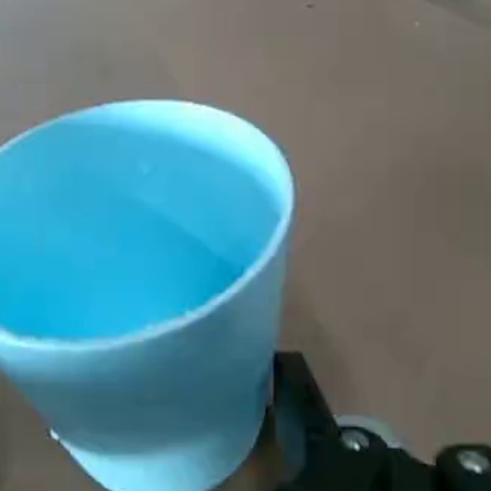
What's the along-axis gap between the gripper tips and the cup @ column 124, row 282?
1.8 cm.
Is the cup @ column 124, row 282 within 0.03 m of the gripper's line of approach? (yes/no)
Yes.
